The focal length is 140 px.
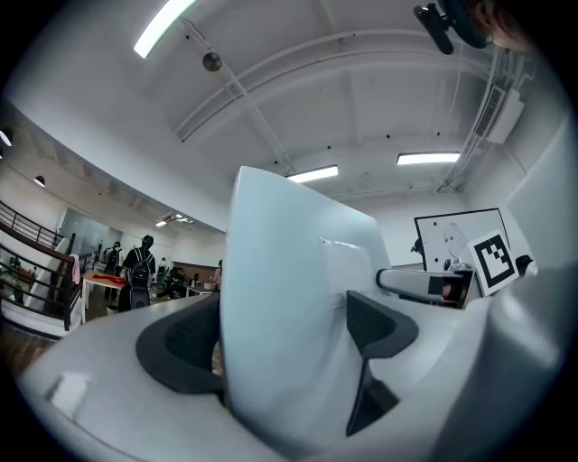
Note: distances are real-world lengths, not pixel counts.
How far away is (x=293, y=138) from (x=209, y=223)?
2.34 metres

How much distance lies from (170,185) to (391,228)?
4640mm

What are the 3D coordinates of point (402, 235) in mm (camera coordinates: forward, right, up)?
(2621, 2746, -154)

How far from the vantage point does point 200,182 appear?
245.4 centimetres

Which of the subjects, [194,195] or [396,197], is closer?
[194,195]

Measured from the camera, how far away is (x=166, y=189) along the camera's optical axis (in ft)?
5.94

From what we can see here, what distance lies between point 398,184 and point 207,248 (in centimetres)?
679.2

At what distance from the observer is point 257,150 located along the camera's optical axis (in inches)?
98.14

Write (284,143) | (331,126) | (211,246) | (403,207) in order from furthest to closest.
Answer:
1. (211,246)
2. (403,207)
3. (284,143)
4. (331,126)

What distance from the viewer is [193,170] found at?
2301 mm

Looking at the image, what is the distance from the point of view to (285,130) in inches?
82.28

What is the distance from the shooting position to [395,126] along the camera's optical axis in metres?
1.67

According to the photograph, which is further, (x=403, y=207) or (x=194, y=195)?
(x=403, y=207)

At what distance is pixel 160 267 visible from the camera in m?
4.95

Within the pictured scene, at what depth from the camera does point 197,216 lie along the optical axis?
236.8 centimetres

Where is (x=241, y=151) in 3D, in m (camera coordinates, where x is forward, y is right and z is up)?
(2.503, -0.892, 1.589)

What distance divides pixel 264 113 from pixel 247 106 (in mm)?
339
